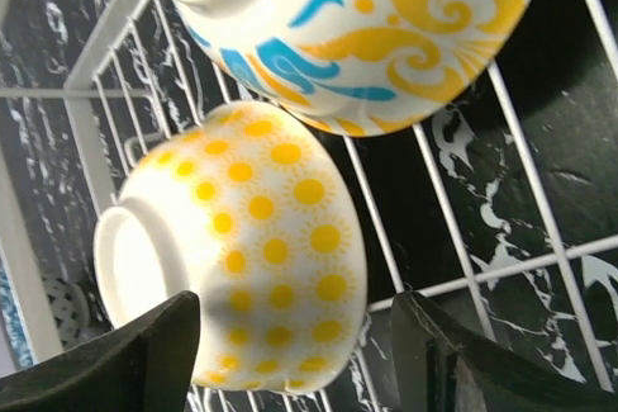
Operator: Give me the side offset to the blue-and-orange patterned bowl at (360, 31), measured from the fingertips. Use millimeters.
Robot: right 17 mm
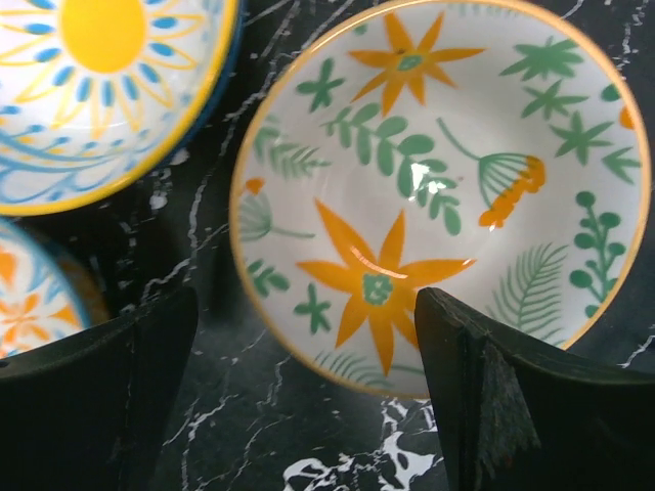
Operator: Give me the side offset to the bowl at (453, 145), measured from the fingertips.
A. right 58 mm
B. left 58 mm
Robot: A. right 58 mm
